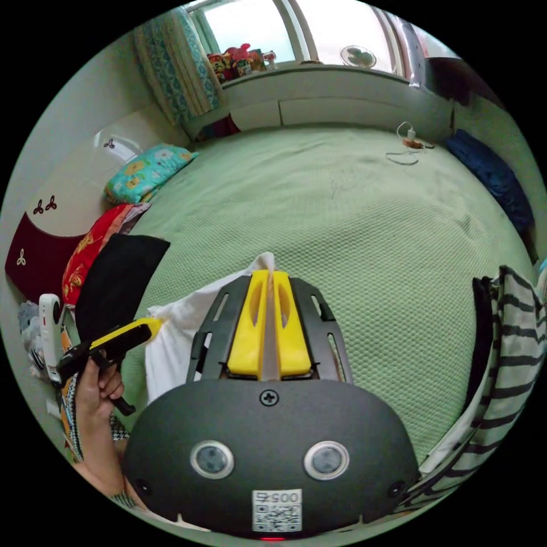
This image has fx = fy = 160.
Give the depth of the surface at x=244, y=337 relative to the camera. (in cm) 7.1
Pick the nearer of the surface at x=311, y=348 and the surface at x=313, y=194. surface at x=311, y=348
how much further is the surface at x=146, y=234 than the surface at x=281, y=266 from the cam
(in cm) 18.8
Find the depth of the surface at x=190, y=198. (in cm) 47.2
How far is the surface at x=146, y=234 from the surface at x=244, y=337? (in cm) 58.2
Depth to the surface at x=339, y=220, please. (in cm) 27.0
